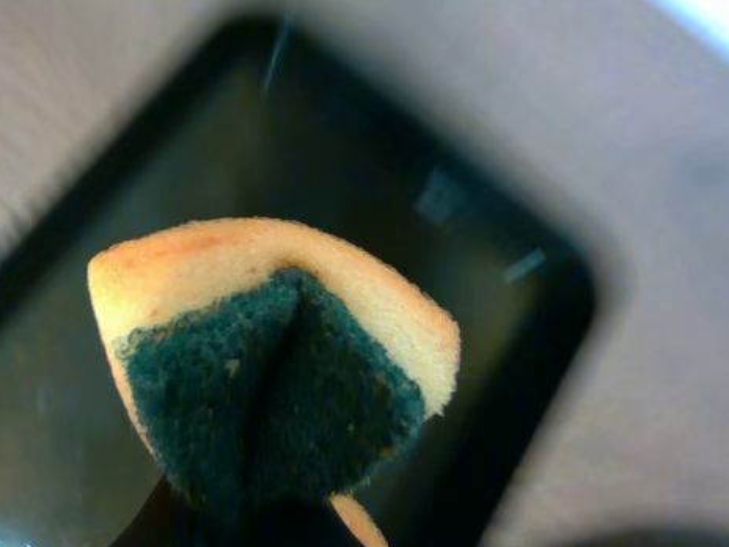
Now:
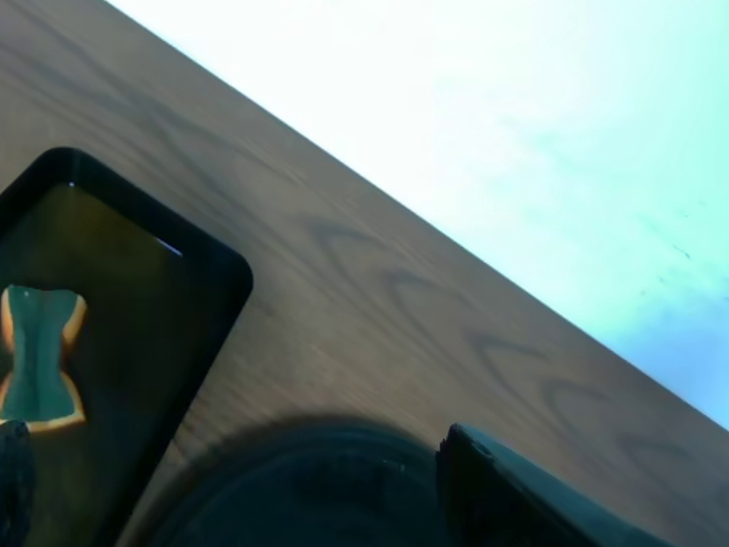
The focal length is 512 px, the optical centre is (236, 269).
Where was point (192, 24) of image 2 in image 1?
out of view
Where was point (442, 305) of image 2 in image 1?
out of view
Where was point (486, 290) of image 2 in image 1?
out of view
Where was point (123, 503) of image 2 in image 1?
out of view
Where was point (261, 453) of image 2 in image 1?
out of view
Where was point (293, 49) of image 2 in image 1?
out of view
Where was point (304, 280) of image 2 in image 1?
[645, 275]
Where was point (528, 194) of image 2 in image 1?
out of view
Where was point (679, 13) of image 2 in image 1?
out of view
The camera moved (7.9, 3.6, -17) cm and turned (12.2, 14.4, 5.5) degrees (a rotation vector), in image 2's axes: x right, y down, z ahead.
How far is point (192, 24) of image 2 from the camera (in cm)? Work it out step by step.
In image 1: out of view, so can't triangulate
Estimated depth ~ 50.7 cm
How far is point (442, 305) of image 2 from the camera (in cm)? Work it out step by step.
In image 1: out of view, so can't triangulate
Estimated depth ~ 51.6 cm
